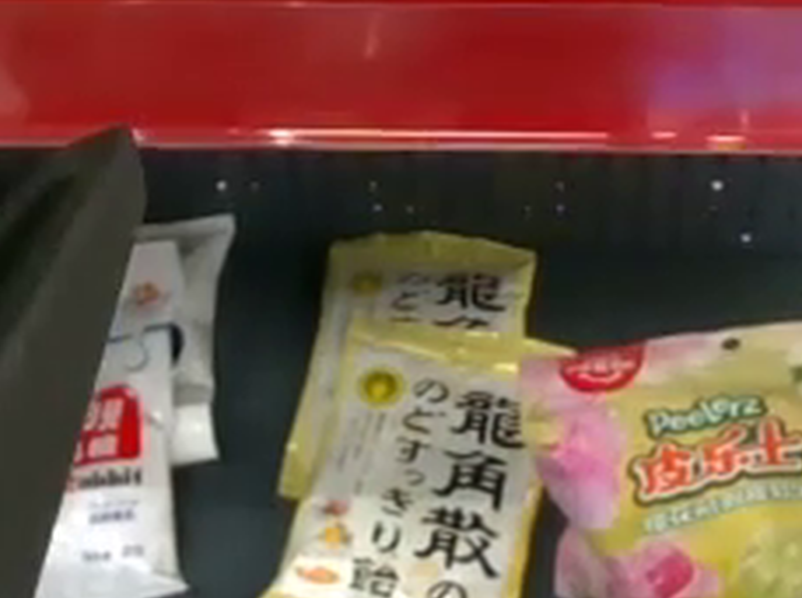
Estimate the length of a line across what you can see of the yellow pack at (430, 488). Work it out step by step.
Actual span ~ 11.6 cm
Edges: (324, 466), (534, 510)
Span in the image = sqrt((534 - 324)**2 + (510 - 466)**2) = 215 px
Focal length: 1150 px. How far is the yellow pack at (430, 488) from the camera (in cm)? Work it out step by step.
Depth = focal length * actual span / span in the image = 1150 * 11.6 / 215 = 62.0 cm
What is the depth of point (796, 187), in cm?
73.6
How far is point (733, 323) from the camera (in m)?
0.735
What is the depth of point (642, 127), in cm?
27.3
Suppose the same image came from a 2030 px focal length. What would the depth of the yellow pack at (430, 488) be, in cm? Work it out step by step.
Depth = focal length * actual span / span in the image = 2030 * 11.6 / 215 = 109.5 cm
